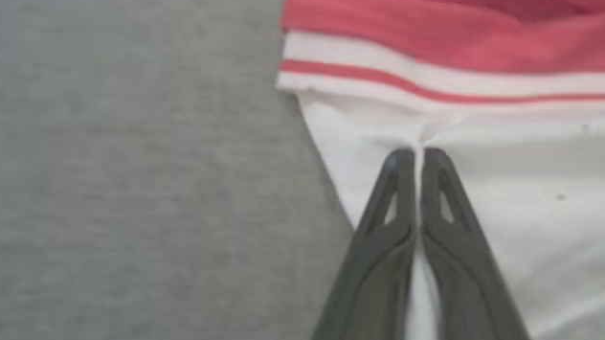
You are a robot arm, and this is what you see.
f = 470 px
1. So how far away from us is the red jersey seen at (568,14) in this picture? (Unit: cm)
12.4 centimeters
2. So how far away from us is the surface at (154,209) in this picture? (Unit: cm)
11.8 centimeters
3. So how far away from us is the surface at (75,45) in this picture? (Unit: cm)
14.2 centimeters
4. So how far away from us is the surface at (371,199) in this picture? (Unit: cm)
9.4 centimeters
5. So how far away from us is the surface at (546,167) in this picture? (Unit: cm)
10.6 centimeters
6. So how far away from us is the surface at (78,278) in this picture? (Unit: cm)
11.1 centimeters
